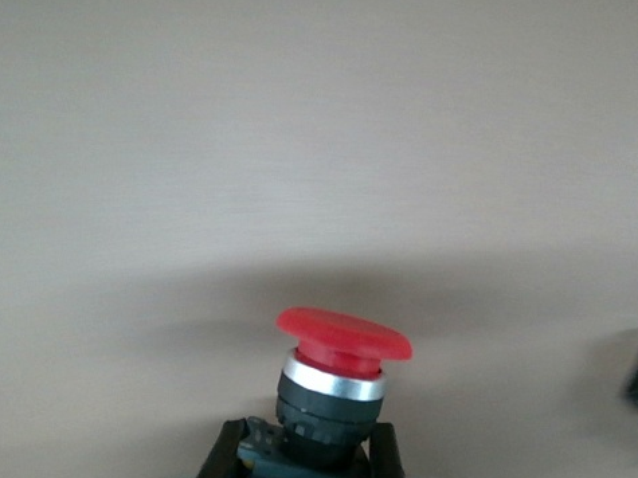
the depth at the red-capped button located at (333, 377)? I need it in centimetres. around 13.6 centimetres
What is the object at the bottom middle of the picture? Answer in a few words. A red mushroom-head push button
What's the depth of the point at (532, 387) in this frame? I need it in centimetres. around 19.4 centimetres
What's the camera's distance to the point at (556, 314)? I need it in centimetres. around 19.4 centimetres
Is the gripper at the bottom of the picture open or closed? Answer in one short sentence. The gripper looks closed around the object between its fingers.
Where along the depth axis is the point at (601, 320), counting from the camera? I need it in centimetres. around 19.5 centimetres
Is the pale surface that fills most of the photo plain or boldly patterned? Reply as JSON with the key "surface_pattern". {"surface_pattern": "plain"}
